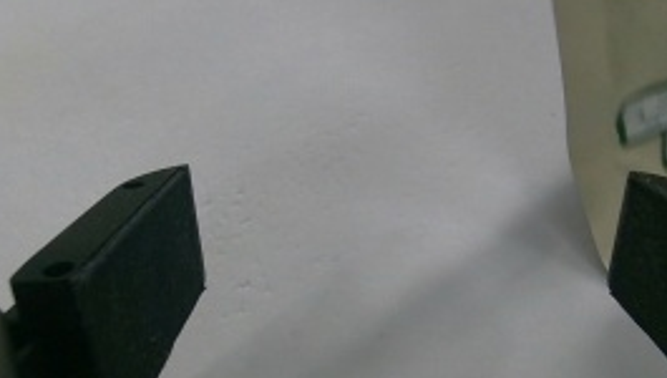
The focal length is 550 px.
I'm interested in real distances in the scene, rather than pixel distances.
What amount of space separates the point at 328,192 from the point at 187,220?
53 millimetres

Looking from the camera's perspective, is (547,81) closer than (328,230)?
No

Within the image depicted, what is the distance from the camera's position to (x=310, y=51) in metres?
0.178

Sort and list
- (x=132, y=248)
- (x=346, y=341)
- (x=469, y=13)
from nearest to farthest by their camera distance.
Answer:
(x=132, y=248), (x=346, y=341), (x=469, y=13)

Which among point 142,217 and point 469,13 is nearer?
point 142,217

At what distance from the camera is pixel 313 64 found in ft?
0.574

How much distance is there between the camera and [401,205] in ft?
0.469

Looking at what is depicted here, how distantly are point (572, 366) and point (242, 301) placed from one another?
7.7cm

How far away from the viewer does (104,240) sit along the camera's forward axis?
78mm

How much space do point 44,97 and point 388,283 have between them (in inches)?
4.91

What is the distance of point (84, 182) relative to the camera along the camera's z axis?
0.157m

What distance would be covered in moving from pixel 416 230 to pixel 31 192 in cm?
10.7

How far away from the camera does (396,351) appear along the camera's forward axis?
12.2 cm

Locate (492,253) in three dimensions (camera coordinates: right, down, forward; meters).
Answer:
(0.039, 0.016, 0.132)

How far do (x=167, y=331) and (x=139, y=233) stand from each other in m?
0.018

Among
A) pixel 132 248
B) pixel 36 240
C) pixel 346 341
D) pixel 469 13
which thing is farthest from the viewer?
pixel 469 13

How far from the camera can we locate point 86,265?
73 millimetres

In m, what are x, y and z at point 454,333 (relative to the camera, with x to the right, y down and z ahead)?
(0.028, 0.033, 0.122)

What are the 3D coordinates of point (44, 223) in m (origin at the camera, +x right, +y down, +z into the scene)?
(-0.077, 0.009, 0.151)

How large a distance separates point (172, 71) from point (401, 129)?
0.250 feet

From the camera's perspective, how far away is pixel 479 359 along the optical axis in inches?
4.67

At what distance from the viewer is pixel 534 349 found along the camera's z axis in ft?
0.388

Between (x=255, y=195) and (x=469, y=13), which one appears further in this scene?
(x=469, y=13)
